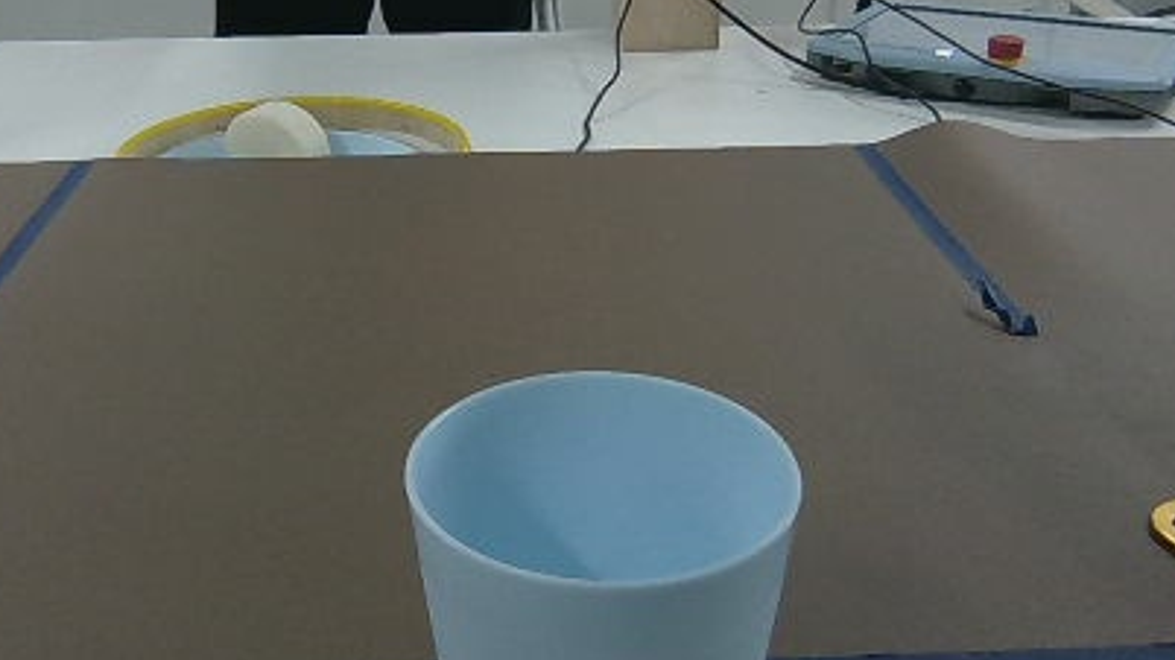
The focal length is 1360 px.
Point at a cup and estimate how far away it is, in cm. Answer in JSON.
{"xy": [606, 515], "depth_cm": 30.9}
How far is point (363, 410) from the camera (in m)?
0.462
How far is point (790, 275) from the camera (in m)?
0.557
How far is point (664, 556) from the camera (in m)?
0.308
